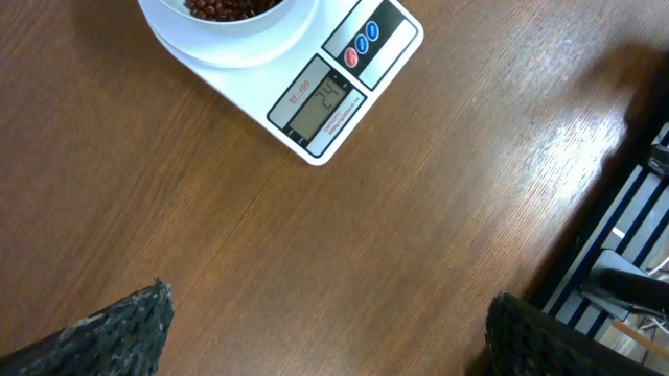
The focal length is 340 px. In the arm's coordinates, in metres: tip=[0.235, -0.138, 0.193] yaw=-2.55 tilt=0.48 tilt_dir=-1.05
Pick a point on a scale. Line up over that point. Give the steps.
Scale: at (305, 71)
Going straight down, the gripper lands at: (325, 232)
Gap right in the image ≈ -0.018 m
Gap up in the image ≈ 0.133 m
Image right, in the arm's axes = (cos(yaw), sin(yaw)) = (cos(-2.55), sin(-2.55)) = (-0.830, -0.558)
Image up, in the arm's axes = (-sin(yaw), cos(yaw)) = (0.558, -0.830)
Move = gap right × image right + gap up × image up = -0.018 × (-0.830, -0.558) + 0.133 × (0.558, -0.830) = (0.089, -0.100) m
Goal = tip + move = (0.235, -0.138) + (0.089, -0.100) = (0.324, -0.238) m
Length of the move = √(0.089² + (-0.100)²) = 0.134 m
Lined up already (within 0.02 m)? 0.134 ≥ 0.02, so no
